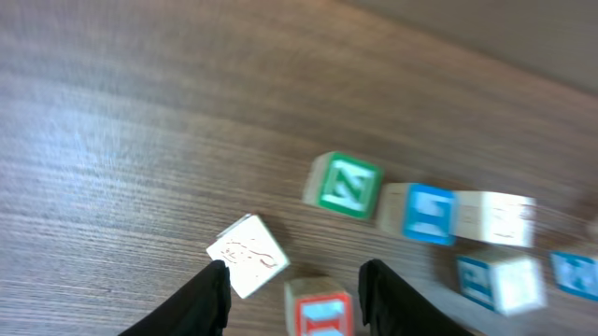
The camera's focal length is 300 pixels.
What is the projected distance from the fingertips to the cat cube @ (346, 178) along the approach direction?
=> 7.3 centimetres
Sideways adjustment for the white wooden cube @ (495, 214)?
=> right: 11.7 centimetres
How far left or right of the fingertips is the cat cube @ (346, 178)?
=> right: 2.5 centimetres
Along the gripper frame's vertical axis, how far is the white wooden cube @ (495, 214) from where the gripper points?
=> down: 3.1 centimetres
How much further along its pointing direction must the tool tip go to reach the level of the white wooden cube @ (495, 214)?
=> 7.8 centimetres
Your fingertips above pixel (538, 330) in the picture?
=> yes
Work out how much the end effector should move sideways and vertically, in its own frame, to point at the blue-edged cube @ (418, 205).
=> right: 6.7 centimetres and down: 2.1 centimetres
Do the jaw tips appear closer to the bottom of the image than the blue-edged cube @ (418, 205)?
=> yes
